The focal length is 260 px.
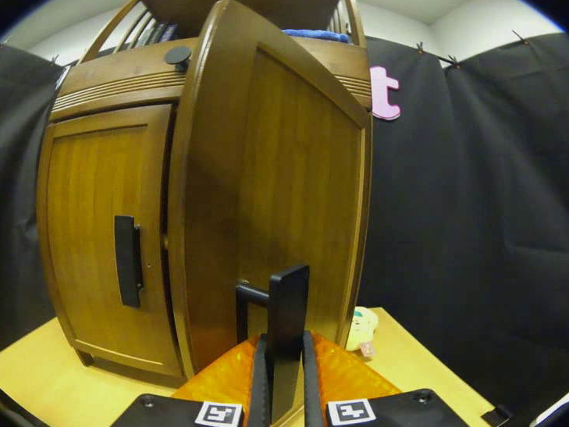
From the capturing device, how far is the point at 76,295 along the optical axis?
31.5 centimetres

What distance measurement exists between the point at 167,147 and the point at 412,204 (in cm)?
91.5

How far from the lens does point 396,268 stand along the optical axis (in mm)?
931

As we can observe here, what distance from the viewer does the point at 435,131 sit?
2.984 feet

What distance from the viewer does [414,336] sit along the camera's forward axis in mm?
934

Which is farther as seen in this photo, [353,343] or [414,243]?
[414,243]

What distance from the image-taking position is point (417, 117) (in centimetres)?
90.3

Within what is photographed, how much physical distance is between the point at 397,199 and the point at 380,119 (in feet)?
1.230

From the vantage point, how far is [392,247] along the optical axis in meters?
0.927

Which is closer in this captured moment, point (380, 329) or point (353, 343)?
point (353, 343)

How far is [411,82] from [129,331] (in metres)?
1.382

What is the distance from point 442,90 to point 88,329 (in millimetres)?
1609

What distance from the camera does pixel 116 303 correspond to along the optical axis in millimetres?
321

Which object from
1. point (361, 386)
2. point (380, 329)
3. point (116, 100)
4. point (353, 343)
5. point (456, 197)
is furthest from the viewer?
point (456, 197)

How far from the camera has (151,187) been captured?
314 millimetres

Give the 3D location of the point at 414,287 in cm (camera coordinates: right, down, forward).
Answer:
(56.4, 35.5, 93.1)

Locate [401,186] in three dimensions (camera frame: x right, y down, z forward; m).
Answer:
(0.466, -0.129, 0.914)

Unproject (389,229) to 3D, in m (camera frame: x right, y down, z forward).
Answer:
(0.417, 0.065, 0.922)

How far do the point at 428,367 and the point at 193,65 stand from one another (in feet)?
2.686

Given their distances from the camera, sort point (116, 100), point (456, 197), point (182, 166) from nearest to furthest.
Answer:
point (182, 166)
point (116, 100)
point (456, 197)

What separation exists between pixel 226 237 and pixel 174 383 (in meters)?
0.542

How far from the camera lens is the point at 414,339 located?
646mm

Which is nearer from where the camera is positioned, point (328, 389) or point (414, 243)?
point (328, 389)
